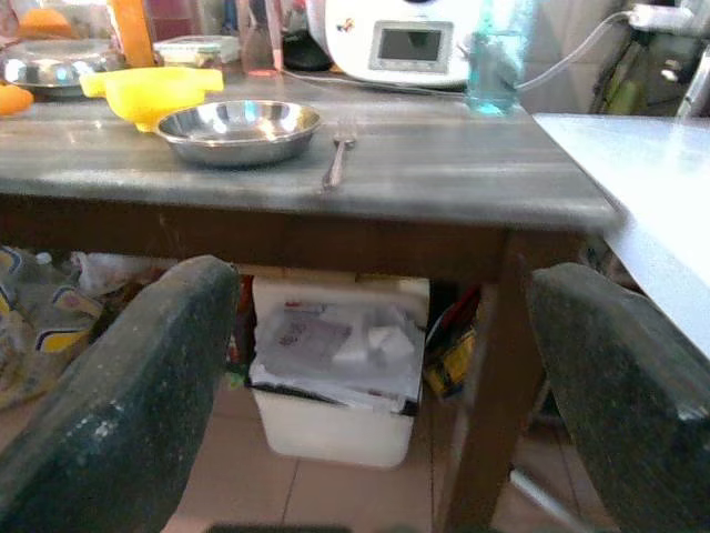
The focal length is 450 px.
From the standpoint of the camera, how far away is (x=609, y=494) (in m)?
0.072

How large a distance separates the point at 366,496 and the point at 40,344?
0.779 meters

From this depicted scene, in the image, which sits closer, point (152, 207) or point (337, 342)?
point (152, 207)

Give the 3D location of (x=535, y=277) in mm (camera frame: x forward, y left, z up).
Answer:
(101, -41, -4)

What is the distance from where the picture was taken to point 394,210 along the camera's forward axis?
36.1 cm

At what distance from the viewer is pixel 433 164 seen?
422 mm

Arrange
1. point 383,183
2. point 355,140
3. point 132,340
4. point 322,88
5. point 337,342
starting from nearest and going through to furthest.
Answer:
point 132,340, point 383,183, point 355,140, point 322,88, point 337,342

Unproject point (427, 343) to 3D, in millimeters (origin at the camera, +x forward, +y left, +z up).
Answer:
(1069, -177, -204)

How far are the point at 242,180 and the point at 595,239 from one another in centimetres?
29.7

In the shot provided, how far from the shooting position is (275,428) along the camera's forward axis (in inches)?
36.28

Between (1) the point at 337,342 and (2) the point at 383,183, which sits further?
(1) the point at 337,342

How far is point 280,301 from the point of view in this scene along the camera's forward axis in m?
1.002

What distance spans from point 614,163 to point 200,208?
398 millimetres

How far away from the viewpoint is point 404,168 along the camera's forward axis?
412 mm

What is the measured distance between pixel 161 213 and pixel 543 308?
15.53 inches

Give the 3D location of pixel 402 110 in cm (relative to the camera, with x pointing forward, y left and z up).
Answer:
(61.4, -6.7, 20.2)

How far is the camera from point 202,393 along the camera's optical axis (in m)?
0.078

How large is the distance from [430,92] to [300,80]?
9.54 inches

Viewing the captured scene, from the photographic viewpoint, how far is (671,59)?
63.6cm

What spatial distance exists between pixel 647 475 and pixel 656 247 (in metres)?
0.307

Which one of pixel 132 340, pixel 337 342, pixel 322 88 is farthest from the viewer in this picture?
pixel 337 342

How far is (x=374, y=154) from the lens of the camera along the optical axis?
0.444 meters

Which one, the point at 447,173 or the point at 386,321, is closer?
the point at 447,173
